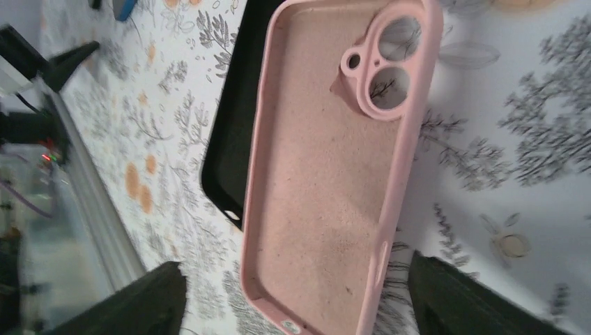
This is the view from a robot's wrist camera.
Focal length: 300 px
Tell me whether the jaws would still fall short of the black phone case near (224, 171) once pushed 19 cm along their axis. no
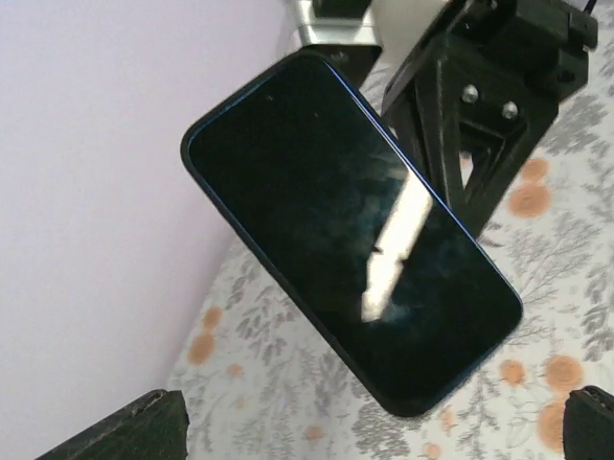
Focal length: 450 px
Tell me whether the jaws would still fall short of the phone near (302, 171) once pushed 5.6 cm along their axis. yes
